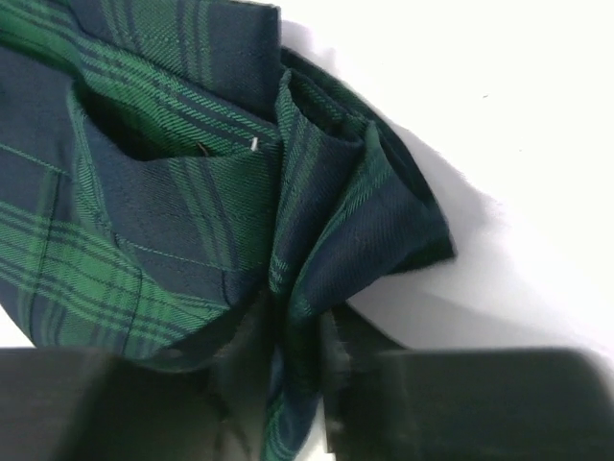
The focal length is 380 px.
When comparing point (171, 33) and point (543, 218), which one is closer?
point (543, 218)

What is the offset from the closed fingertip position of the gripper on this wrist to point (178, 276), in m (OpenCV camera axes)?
(-0.049, -0.002, 0.007)

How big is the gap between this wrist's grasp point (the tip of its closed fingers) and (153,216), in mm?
63

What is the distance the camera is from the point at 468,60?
108 mm

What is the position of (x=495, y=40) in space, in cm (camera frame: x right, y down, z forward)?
(5.2, -5.3, 10.4)

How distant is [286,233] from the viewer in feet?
0.397

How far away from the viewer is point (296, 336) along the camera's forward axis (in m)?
0.119

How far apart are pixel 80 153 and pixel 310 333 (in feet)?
0.450

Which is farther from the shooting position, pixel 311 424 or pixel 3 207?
pixel 3 207

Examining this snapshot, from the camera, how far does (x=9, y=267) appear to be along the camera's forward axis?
0.206 metres

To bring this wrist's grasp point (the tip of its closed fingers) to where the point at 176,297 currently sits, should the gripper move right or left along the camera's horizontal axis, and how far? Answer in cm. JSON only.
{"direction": "left", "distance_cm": 5.3}

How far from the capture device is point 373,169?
0.381 ft

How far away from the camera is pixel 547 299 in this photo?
104 millimetres

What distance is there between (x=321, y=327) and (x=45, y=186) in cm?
17.7

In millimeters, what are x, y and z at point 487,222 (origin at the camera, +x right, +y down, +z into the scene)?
(52, -3, 109)

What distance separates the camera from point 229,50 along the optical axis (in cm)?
13.4

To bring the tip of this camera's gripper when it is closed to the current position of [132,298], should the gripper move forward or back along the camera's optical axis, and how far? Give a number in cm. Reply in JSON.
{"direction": "forward", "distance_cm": 3.3}

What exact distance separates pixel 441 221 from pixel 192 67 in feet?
0.345

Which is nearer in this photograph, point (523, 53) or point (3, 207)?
point (523, 53)

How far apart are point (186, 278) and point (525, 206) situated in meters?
0.124

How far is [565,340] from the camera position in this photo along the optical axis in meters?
0.103

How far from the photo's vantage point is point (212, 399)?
0.200ft

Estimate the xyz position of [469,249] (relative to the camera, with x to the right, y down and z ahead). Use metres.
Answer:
(0.048, 0.005, 0.112)

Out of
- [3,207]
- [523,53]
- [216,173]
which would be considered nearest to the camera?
[523,53]

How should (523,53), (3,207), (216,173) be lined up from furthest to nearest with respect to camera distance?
(3,207)
(216,173)
(523,53)

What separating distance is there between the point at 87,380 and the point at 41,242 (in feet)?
0.682

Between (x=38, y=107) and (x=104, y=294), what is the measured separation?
0.331 ft
